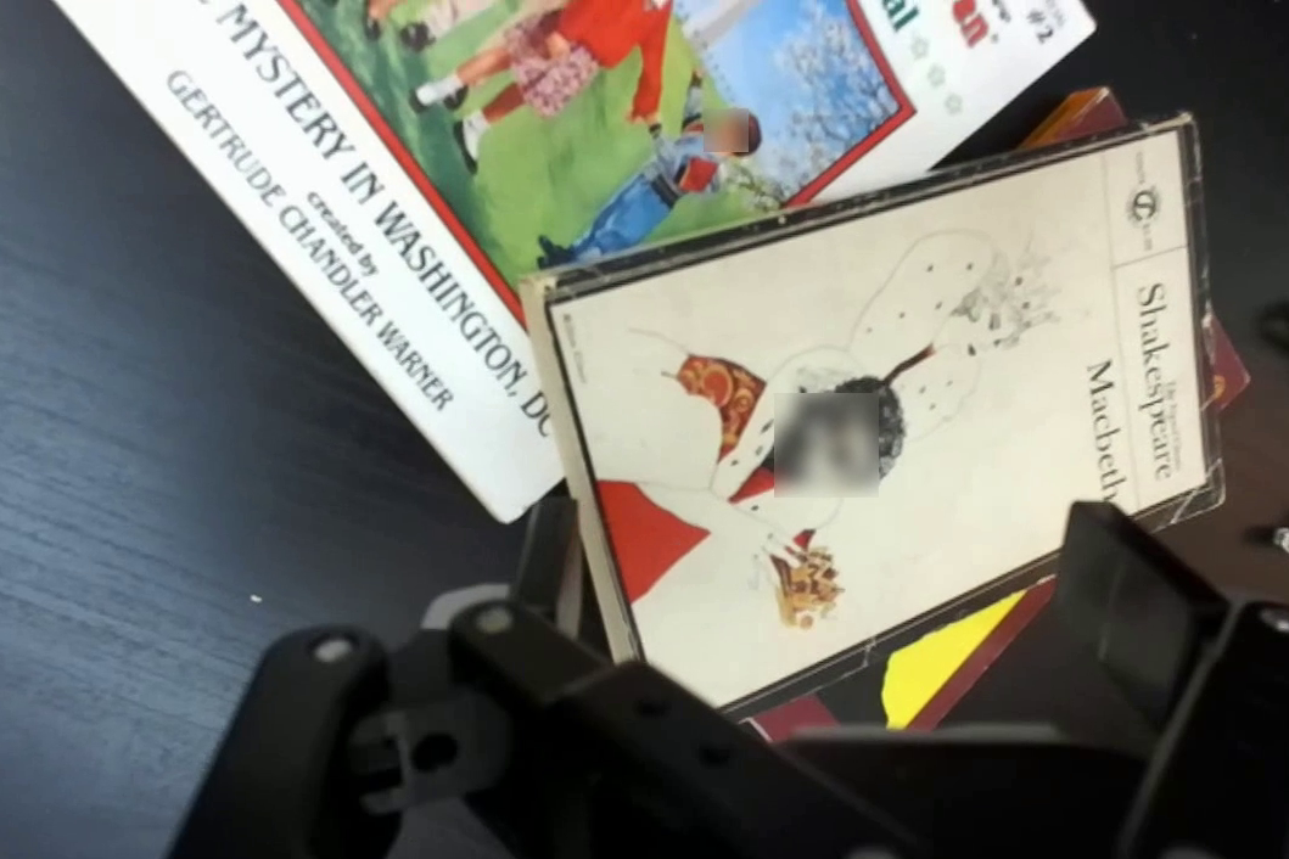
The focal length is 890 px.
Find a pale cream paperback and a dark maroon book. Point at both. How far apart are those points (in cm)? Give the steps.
Pale cream paperback: at (873, 414), depth ≈ 20.8 cm
Dark maroon book: at (942, 663), depth ≈ 25.3 cm
Difference across the image ≈ 7.6 cm
Depth difference = 25.3 - 20.8 = 4.5 cm
Total distance = √(difference across the image² + depth difference²) = √(7.6² + 4.5²) = 8.8 cm
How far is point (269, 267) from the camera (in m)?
0.177
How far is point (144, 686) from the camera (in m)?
0.183
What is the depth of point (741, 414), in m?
0.195
